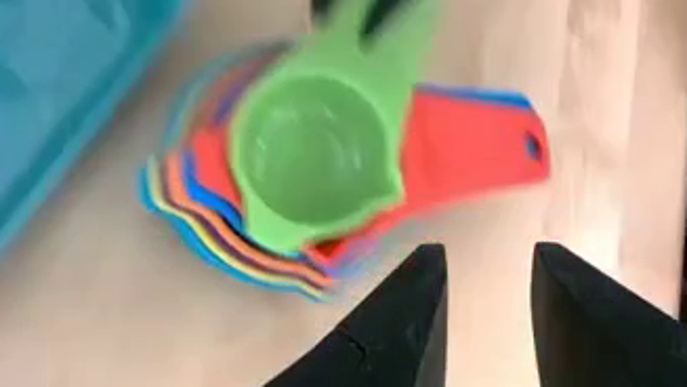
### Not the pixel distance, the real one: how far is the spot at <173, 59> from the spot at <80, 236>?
7.9 centimetres.

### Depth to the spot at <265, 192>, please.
22.6 centimetres.

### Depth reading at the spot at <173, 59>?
28.8 centimetres.

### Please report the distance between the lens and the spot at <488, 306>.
32.5 centimetres.

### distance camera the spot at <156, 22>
25.8 centimetres.

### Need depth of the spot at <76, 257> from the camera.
26.6 centimetres.

